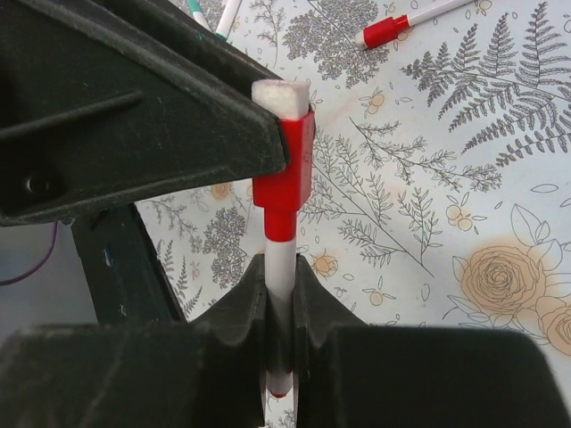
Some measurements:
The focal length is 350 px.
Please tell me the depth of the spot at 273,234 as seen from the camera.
9.6 cm.
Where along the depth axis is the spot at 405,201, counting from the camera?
24.3 cm.
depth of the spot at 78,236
51.4 cm.
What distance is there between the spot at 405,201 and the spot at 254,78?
18.1 cm.
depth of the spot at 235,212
33.5 cm.
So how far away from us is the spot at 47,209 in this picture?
9.7 cm.
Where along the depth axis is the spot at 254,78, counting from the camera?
8.7 cm.
